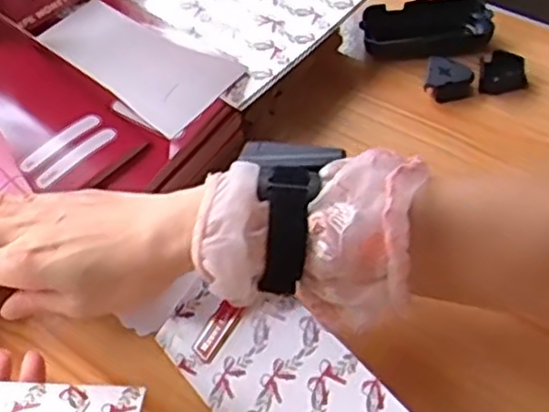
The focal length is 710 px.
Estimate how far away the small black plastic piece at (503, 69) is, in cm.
60.0
